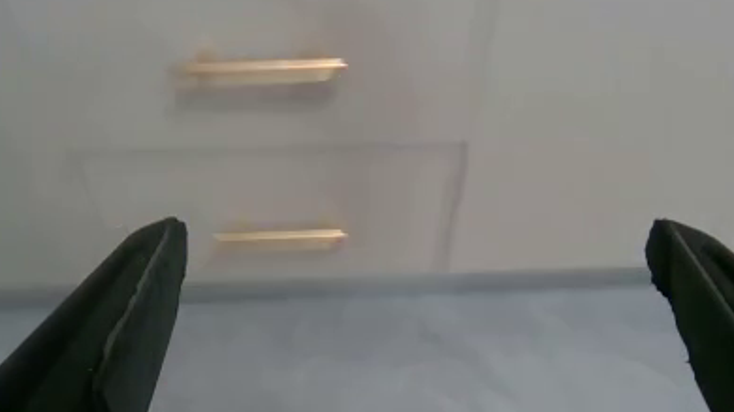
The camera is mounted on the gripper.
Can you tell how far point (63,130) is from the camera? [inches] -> The z-distance from the camera to point (63,130) is 25.3 inches.
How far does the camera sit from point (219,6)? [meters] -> The camera sees point (219,6) at a depth of 0.556 meters.
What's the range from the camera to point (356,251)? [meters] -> Point (356,251) has a depth from the camera of 0.822 meters.
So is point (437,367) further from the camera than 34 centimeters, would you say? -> Yep.
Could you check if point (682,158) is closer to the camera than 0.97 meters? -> Yep.
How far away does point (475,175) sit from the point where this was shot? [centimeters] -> Seen from the camera, point (475,175) lies at a depth of 73.9 centimeters.
